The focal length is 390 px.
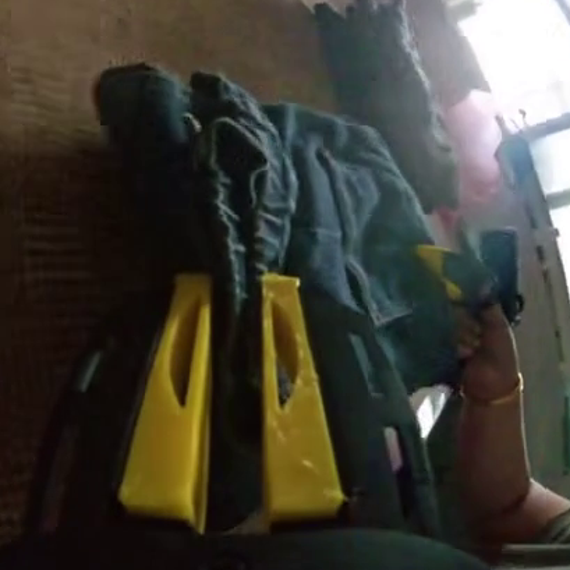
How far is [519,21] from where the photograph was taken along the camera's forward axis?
1707 mm

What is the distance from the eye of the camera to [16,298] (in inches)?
8.55

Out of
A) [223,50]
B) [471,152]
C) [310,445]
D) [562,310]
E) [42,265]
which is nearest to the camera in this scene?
[310,445]

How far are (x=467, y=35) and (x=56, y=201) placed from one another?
2.413m

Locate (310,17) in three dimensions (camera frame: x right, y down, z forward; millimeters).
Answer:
(78, -669, 857)

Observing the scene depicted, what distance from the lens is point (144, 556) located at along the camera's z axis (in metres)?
0.048

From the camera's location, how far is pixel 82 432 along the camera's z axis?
0.069m

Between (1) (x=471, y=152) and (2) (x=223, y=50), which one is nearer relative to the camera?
(2) (x=223, y=50)

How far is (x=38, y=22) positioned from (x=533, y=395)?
8.037 feet

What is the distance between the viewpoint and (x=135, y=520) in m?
0.060

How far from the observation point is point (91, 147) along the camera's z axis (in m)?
0.287

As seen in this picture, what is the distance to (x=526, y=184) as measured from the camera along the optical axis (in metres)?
1.832

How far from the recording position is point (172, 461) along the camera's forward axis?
0.068m

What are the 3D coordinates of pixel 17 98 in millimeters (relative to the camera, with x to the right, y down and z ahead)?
(-200, -142, 233)

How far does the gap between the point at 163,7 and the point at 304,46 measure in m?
0.437

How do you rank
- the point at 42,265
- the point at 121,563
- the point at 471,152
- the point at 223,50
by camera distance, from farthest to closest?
the point at 471,152 → the point at 223,50 → the point at 42,265 → the point at 121,563

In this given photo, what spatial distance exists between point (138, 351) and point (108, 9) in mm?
413

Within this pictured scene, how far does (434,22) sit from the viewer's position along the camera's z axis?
1.719 m

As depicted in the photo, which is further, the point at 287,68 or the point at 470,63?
the point at 470,63

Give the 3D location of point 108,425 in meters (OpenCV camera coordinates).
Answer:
(-0.035, 0.029, 0.071)

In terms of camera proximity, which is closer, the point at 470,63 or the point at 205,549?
the point at 205,549

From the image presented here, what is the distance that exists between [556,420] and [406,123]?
2.098 metres

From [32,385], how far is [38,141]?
0.585 feet
